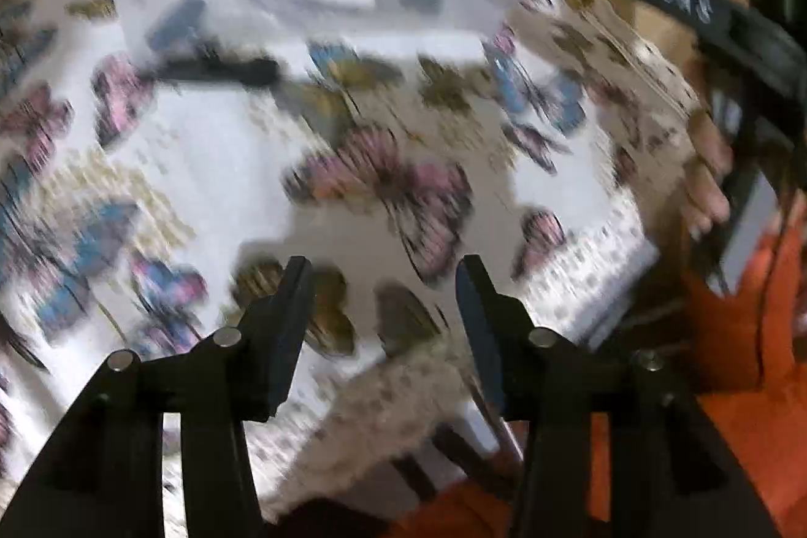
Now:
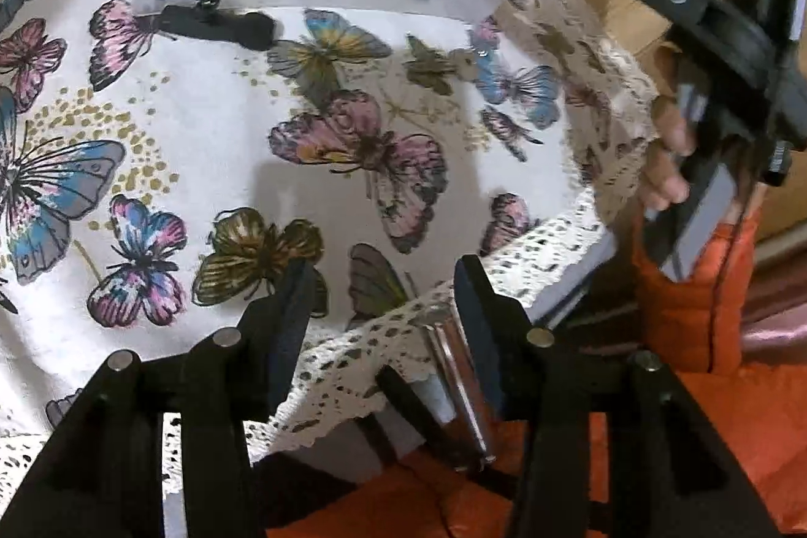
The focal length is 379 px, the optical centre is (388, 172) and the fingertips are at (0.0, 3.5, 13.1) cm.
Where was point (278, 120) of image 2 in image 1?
[291, 163]
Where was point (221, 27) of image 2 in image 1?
[224, 74]
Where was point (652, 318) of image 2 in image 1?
[701, 334]
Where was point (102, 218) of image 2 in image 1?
[122, 277]
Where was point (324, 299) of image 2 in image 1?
[351, 339]
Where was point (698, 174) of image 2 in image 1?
[738, 187]
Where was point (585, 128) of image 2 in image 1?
[614, 128]
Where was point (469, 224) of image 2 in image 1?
[499, 246]
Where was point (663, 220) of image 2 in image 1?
[706, 240]
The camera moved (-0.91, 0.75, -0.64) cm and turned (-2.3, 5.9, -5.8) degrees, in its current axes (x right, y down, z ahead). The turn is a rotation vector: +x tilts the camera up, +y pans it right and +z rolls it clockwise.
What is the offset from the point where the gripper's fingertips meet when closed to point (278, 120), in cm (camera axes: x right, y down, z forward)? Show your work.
In image 1: (291, 163)
Lens distortion: too large to triangulate
Estimated depth ≈ 16.4 cm
Right of the camera ≈ -5.0 cm
Down from the camera ≈ -2.3 cm
From the fingertips = (right, down, depth) - fingertips = (-5.0, -2.3, 16.4) - (0.0, 3.5, 13.1) = (-5.0, -5.8, 3.3) cm
Between the fingers? no
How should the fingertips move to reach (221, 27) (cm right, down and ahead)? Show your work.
In image 1: (224, 74)
Lens distortion: too large to triangulate
Estimated depth ≈ 16.0 cm
Right of the camera ≈ -8.1 cm
Down from the camera ≈ -6.9 cm
From the fingertips = (right, down, depth) - fingertips = (-8.1, -6.9, 16.0) - (0.0, 3.5, 13.1) = (-8.1, -10.4, 2.9) cm
Between the fingers? no
